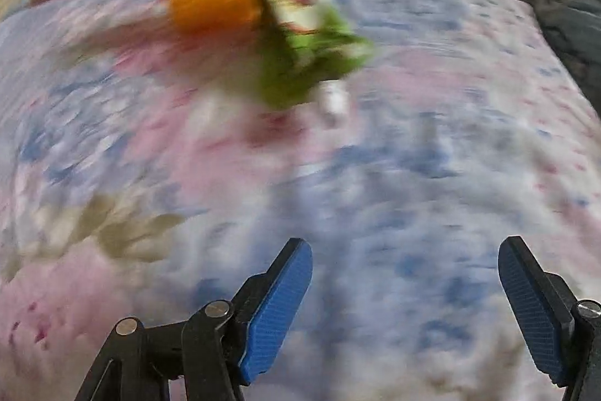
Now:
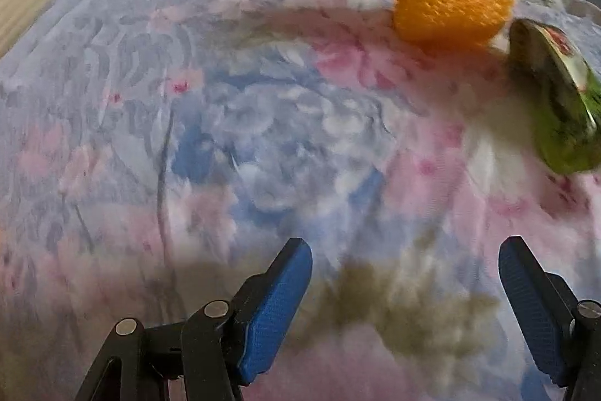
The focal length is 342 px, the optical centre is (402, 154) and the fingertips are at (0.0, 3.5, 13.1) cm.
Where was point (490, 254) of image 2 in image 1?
[186, 182]
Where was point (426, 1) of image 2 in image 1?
out of view
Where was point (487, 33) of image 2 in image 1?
[237, 8]
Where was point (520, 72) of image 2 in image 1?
[273, 33]
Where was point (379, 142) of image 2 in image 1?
[134, 112]
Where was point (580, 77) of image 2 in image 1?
[315, 21]
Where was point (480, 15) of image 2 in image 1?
out of view
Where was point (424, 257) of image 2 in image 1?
[137, 188]
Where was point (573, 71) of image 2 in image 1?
[302, 17]
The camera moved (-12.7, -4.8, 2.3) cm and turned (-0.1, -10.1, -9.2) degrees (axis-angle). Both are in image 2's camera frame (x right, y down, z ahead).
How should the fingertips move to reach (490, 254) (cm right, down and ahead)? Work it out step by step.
Match in image 1: (186, 182)
Lens distortion: too large to triangulate
Depth by eye ≈ 14.8 cm
Right of the camera ≈ 4.0 cm
Down from the camera ≈ 4.5 cm
From the fingertips = (right, down, depth) - fingertips = (4.0, 4.5, 14.8) - (0.0, 3.5, 13.1) = (4.0, 1.0, 1.7) cm
Between the fingers? maybe
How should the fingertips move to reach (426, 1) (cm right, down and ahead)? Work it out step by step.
Match in image 1: out of view, so can't triangulate
Depth by eye ≈ 19.5 cm
Right of the camera ≈ 1.5 cm
Down from the camera ≈ -9.4 cm
From the fingertips = (right, down, depth) - fingertips = (1.5, -9.4, 19.5) - (0.0, 3.5, 13.1) = (1.5, -12.9, 6.4) cm
Between the fingers? no
